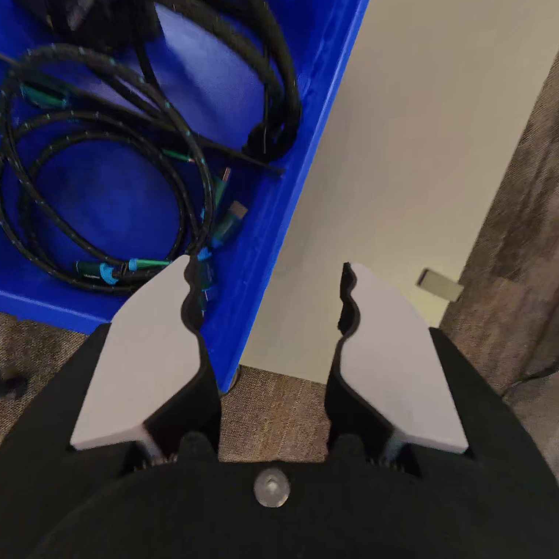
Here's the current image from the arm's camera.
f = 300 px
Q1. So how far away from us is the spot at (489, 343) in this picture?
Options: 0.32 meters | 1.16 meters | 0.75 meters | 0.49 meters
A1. 1.16 meters

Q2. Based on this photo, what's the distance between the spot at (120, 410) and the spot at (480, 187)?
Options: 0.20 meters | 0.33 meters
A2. 0.33 meters

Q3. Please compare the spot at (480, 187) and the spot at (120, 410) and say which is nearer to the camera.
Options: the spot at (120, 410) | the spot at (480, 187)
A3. the spot at (120, 410)

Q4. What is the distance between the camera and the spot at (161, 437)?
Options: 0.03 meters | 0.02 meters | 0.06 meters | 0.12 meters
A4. 0.06 meters

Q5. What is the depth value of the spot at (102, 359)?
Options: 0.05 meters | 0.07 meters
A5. 0.07 meters

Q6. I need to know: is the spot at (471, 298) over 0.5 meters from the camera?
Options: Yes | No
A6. Yes

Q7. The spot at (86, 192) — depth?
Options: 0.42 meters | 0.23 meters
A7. 0.23 meters

